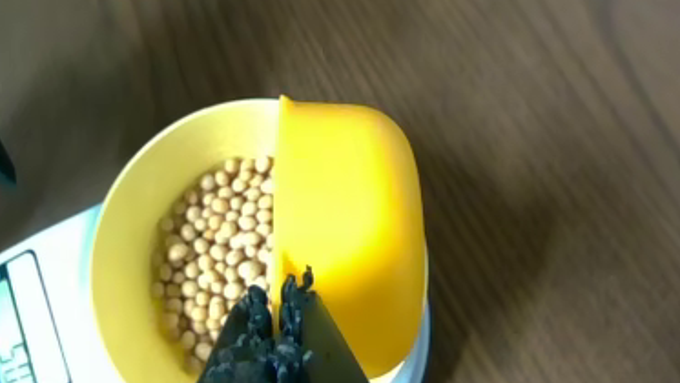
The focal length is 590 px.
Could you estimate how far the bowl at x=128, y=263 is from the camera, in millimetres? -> Roughly 226 millimetres from the viewpoint.
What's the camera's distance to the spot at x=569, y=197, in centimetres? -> Approximately 29.0 centimetres.
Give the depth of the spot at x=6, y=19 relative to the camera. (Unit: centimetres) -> I'd estimate 33.3 centimetres.
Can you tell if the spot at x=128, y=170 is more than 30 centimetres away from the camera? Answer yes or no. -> no
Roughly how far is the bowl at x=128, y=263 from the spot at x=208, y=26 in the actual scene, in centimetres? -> My estimate is 15.5 centimetres.
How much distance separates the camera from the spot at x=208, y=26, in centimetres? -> Its depth is about 32.3 centimetres.
